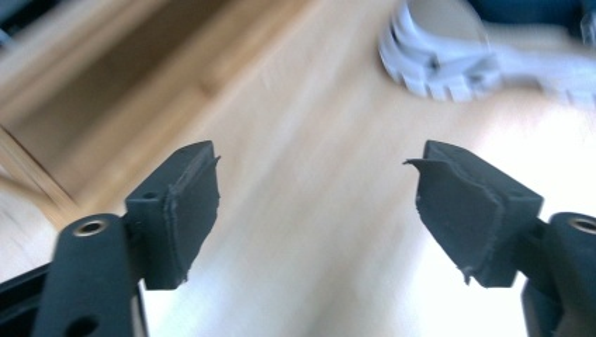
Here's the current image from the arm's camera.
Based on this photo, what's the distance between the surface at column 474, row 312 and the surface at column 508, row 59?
approximately 174 mm

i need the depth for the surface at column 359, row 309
approximately 171 mm

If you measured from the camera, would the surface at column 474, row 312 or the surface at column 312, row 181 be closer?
the surface at column 474, row 312

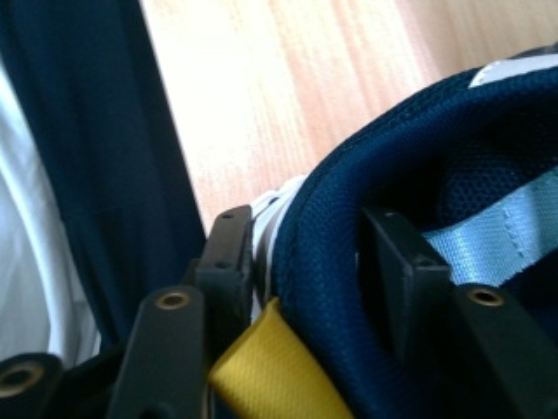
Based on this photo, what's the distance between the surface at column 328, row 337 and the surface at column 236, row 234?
approximately 31 mm

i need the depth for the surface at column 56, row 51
approximately 220 mm

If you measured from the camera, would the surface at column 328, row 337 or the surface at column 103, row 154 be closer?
the surface at column 328, row 337

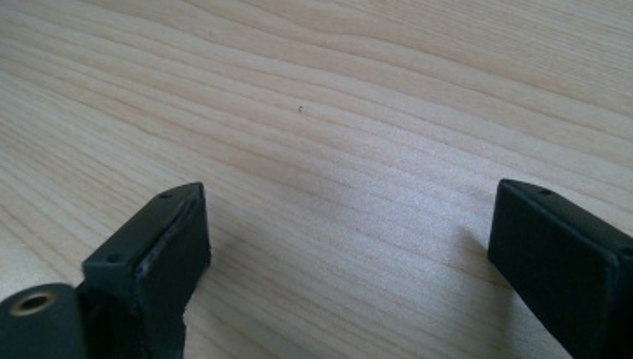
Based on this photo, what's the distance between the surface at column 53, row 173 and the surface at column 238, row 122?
approximately 59 mm

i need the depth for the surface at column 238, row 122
approximately 126 mm

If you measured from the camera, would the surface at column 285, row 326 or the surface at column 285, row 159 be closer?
the surface at column 285, row 326

